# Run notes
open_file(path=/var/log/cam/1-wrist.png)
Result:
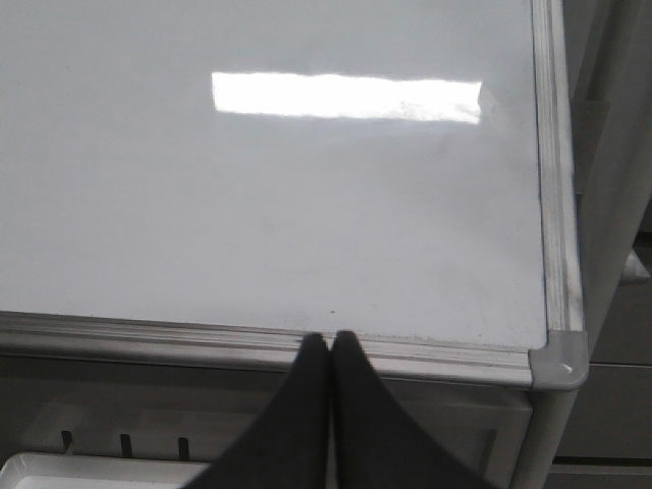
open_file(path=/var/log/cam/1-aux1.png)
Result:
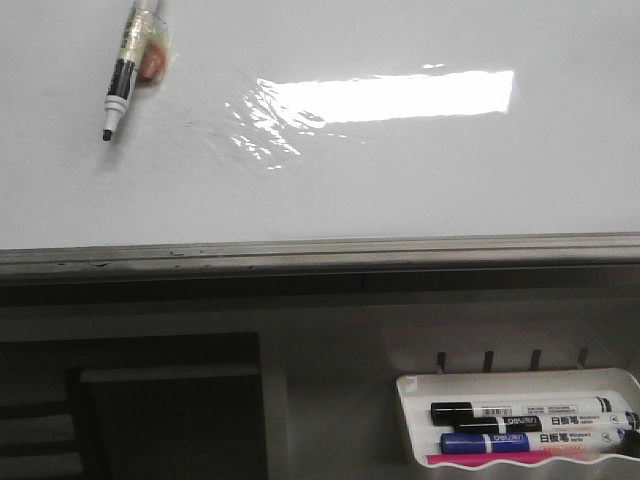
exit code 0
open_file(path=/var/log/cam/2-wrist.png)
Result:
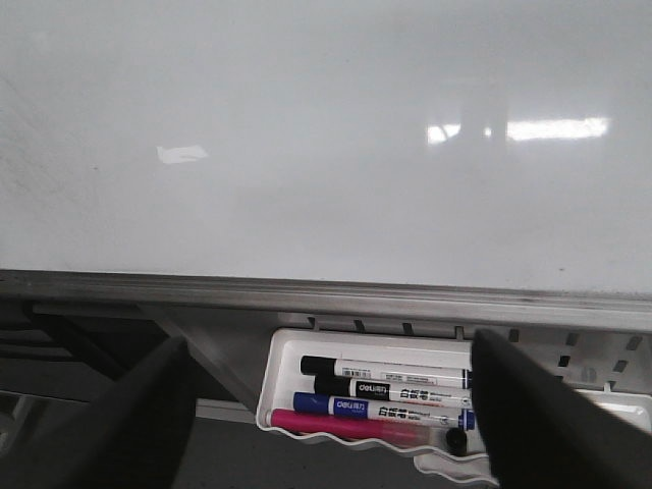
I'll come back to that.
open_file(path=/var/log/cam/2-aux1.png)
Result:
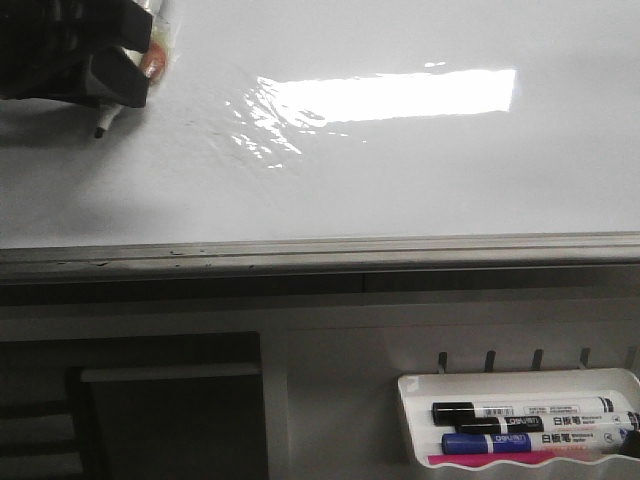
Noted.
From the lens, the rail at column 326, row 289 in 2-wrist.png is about 11.4 inches away.
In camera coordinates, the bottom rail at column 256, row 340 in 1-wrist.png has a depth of 10.5 inches.
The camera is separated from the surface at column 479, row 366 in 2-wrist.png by 4.3 inches.
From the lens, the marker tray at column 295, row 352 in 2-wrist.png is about 17.7 inches away.
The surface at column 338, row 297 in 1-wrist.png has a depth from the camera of 10.9 inches.
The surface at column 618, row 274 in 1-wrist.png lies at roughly 11.2 inches from the camera.
